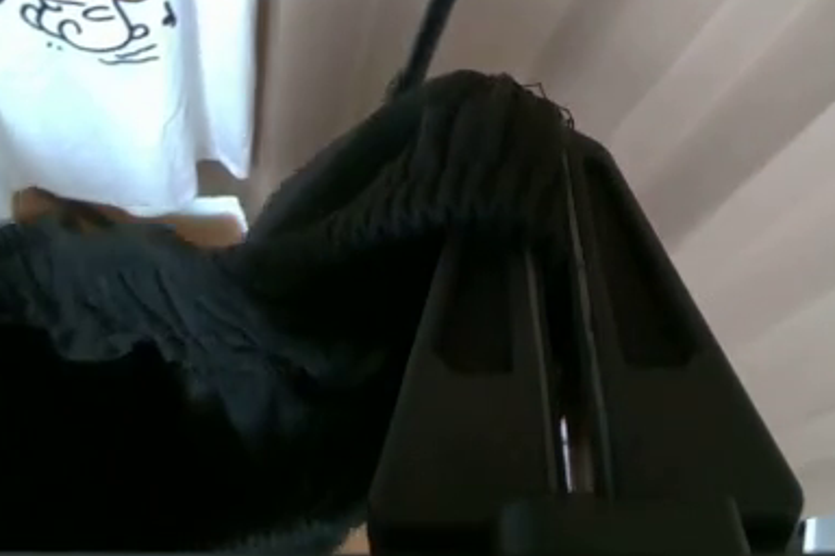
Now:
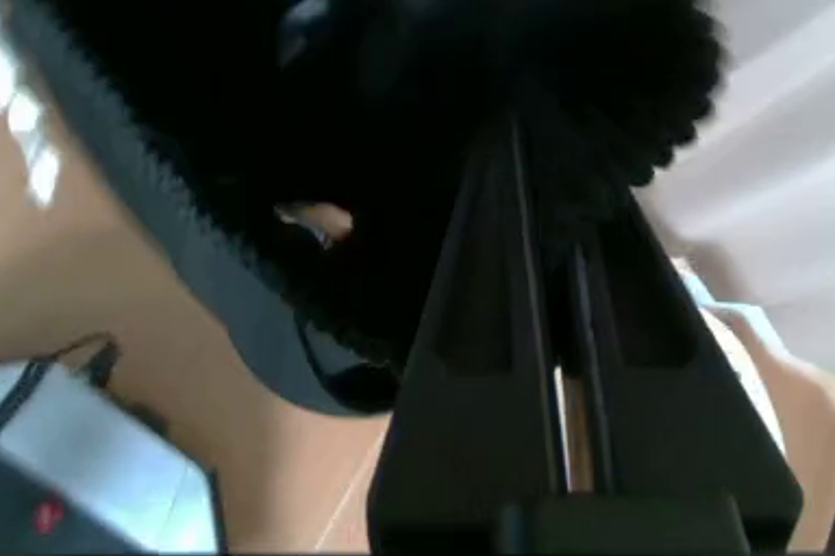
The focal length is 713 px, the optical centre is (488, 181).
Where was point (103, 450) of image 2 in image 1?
out of view
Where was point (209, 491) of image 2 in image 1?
out of view
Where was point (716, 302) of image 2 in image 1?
hidden
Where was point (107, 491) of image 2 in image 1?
out of view
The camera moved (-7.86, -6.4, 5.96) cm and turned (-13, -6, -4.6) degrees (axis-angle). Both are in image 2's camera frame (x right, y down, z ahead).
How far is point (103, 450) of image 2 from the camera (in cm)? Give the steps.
Match in image 1: out of view, so can't triangulate
Depth by eye ≈ 80.6 cm
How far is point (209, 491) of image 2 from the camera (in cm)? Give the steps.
Match in image 1: out of view, so can't triangulate
Depth by eye ≈ 82.4 cm
